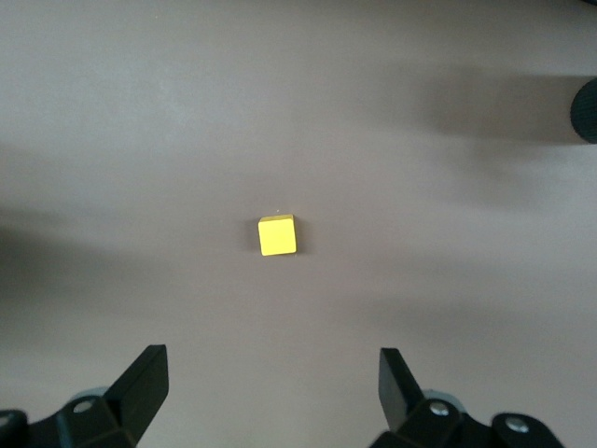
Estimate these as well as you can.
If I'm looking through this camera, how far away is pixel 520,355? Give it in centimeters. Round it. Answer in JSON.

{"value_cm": 59}

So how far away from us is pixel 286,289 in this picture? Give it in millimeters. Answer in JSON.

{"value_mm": 581}

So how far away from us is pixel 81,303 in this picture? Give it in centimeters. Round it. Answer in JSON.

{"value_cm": 59}

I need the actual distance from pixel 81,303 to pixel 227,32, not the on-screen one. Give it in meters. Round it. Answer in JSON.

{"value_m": 0.49}

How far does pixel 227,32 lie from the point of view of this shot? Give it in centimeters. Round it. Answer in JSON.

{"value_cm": 52}

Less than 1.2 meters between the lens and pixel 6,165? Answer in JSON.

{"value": true}

